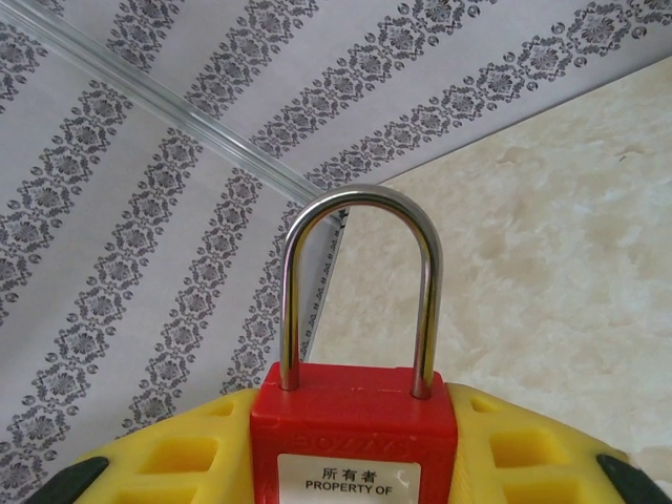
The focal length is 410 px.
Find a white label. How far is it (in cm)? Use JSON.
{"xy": [326, 480], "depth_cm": 7.7}
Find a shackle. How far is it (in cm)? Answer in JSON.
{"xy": [355, 194], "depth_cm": 7.2}
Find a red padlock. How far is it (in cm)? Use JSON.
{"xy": [347, 436], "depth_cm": 7.4}
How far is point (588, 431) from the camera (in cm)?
35.7
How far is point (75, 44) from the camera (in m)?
0.653
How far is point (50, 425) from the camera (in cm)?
56.7
